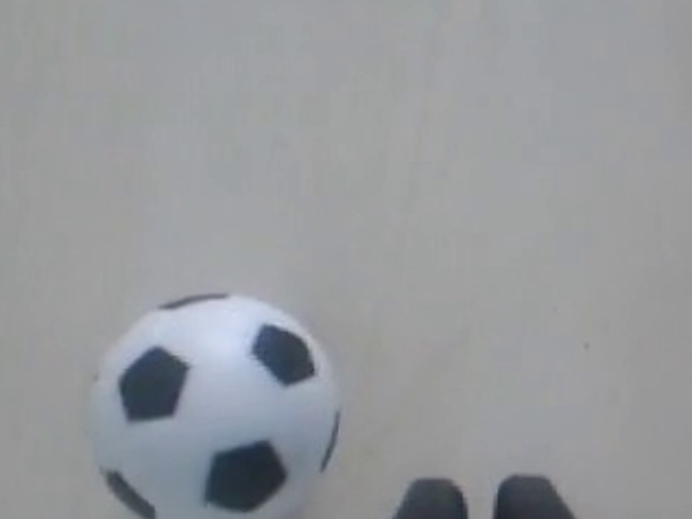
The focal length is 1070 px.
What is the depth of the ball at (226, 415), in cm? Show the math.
Real size ≈ 3.3 cm
Edges: (90, 415), (339, 415)
Size in pixels = 339 - 90 = 249 px
Distance = focal length · real size / size in pixels = 1070 · 3.3 / 249 = 14.2 cm
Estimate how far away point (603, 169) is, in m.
0.17
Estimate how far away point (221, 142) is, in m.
0.17
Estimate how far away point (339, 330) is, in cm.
17.3
